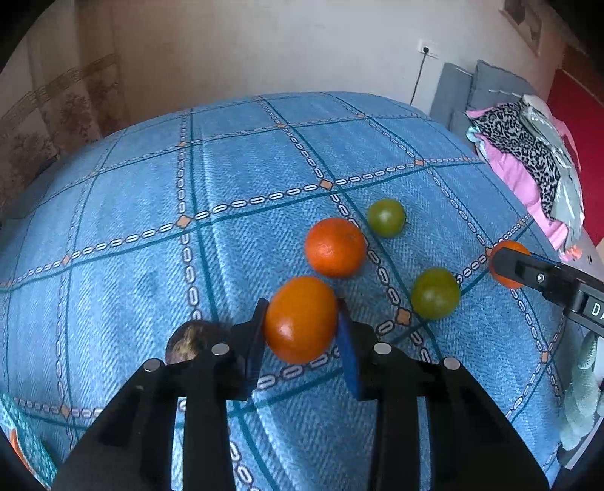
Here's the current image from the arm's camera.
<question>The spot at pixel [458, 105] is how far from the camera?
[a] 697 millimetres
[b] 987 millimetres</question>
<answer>[b]</answer>
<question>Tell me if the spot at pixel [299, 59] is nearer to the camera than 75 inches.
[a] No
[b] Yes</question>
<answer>[b]</answer>
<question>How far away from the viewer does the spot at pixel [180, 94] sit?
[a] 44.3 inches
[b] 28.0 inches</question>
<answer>[b]</answer>
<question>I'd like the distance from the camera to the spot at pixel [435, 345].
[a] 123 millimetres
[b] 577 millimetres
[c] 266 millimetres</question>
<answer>[a]</answer>
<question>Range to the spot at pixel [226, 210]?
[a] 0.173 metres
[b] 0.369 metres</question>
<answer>[a]</answer>
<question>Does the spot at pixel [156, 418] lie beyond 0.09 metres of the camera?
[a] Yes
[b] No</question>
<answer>[b]</answer>
